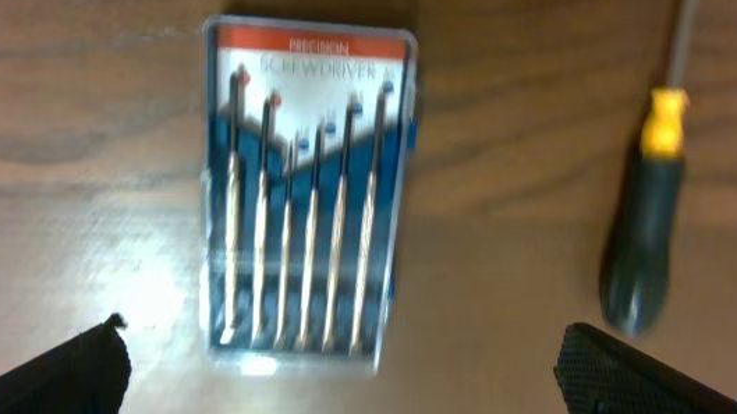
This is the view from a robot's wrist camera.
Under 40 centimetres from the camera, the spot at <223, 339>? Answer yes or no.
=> yes
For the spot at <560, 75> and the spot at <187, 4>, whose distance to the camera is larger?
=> spot at <560, 75>
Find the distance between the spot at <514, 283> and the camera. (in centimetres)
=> 19.9
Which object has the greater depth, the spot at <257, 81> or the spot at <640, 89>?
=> spot at <640, 89>
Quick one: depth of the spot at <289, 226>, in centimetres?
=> 16.9
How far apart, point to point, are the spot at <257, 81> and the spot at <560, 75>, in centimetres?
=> 11.3
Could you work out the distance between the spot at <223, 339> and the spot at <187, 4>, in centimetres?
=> 12.7
